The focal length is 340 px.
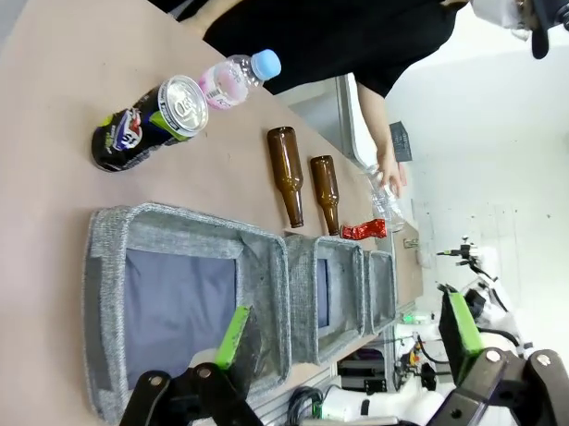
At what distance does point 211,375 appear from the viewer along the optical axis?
0.100 metres

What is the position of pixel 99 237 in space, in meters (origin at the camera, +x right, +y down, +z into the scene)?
(-0.175, 0.022, 0.284)

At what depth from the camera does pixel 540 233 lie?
2.671m

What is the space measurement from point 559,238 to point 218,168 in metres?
3.522

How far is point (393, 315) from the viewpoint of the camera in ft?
3.344

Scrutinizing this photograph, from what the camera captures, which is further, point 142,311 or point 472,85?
point 472,85

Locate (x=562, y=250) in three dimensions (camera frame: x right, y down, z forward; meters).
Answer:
(2.784, 0.367, 2.513)

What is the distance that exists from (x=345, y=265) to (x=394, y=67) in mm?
538

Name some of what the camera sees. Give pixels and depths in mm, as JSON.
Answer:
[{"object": "dark can", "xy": [145, 126], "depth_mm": 278}, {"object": "red can", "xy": [364, 230], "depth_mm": 902}]

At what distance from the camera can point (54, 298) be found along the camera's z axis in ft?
0.854

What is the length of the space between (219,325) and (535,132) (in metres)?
3.412

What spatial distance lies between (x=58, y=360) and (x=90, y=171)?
0.199 m

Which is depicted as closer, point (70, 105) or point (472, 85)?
point (70, 105)

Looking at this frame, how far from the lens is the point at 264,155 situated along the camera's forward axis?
0.627 meters

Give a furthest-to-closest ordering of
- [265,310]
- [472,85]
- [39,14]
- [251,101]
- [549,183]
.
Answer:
[549,183], [472,85], [251,101], [265,310], [39,14]

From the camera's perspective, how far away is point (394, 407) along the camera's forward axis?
848 mm

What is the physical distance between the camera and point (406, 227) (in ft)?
7.472

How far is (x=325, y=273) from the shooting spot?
0.762 m
